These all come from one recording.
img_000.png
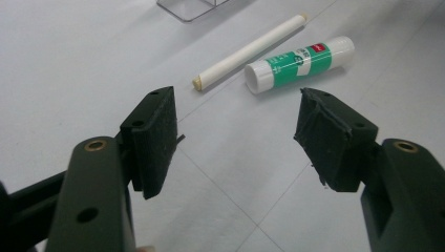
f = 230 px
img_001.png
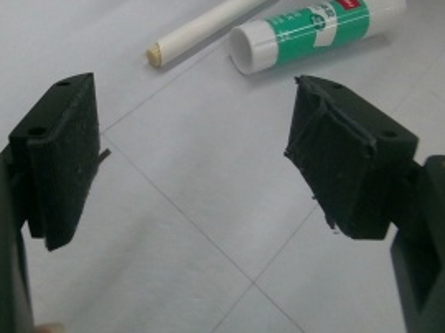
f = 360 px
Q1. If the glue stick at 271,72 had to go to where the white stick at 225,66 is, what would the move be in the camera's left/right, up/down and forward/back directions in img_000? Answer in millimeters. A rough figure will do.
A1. left 36 mm, up 10 mm and forward 20 mm

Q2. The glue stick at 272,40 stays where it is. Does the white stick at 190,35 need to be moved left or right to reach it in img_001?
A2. right

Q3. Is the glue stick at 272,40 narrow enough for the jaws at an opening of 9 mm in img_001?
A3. nope

